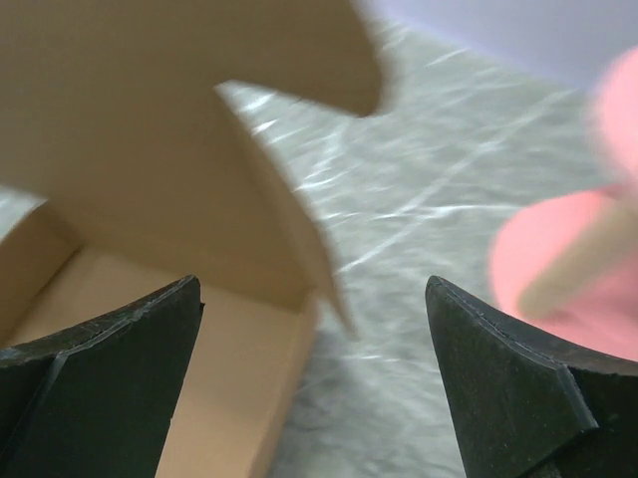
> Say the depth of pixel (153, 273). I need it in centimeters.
The depth is 36.5 centimeters.
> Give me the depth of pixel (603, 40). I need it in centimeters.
It's about 46.3 centimeters away.
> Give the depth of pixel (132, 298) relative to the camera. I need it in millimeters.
About 353 millimeters from the camera.
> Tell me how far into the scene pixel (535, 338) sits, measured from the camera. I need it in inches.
About 3.4 inches from the camera.
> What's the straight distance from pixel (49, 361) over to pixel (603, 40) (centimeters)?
Roughly 60.4 centimeters in a straight line.
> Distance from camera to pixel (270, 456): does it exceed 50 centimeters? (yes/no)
No.
